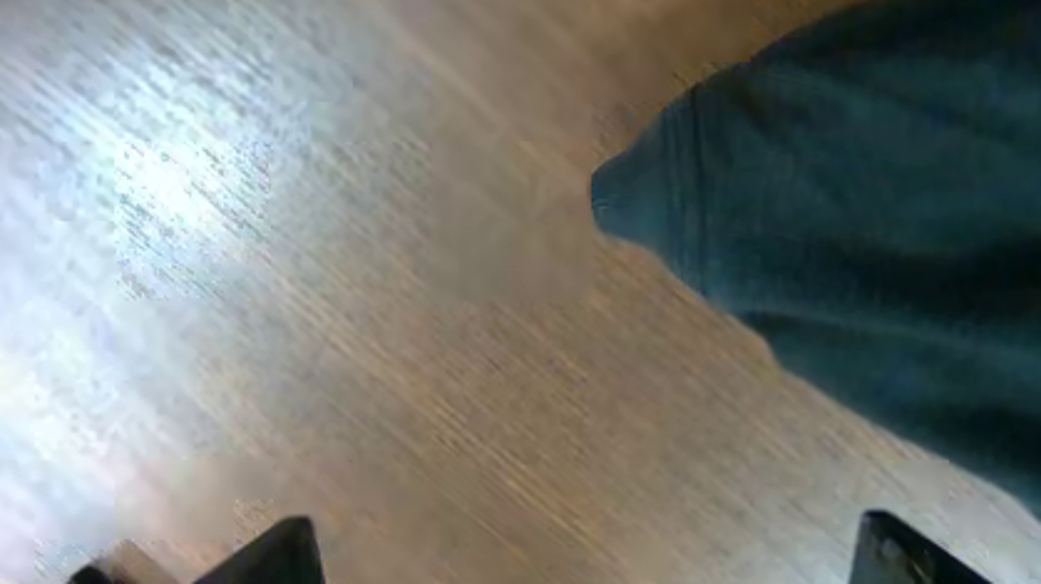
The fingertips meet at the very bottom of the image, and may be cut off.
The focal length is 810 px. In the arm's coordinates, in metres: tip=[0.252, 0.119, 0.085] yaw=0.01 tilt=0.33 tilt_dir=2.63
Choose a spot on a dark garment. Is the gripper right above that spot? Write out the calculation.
Dark garment: at (1019, 195)
Spot straight below the gripper: (711, 305)
Gap right in the picture ≈ 0.058 m
Gap up in the picture ≈ 0.030 m
Picture right, in the arm's axes = (cos(yaw), sin(yaw)) = (cos(0.01), sin(0.01)) = (1.000, 0.010)
Picture up, in the arm's axes = (-sin(yaw), cos(yaw)) = (-0.010, 1.000)
Move = gap right * picture right + gap up * picture up = 0.058 * (1.000, 0.010) + 0.030 * (-0.010, 1.000) = (0.058, 0.031) m
Goal = tip + move = (0.252, 0.119) + (0.058, 0.031) = (0.310, 0.150) m
Distance to move = sqrt(0.058^2 + 0.031^2) = 0.066 m
Lined up (within 0.02 m)? 0.066 >= 0.02, so no
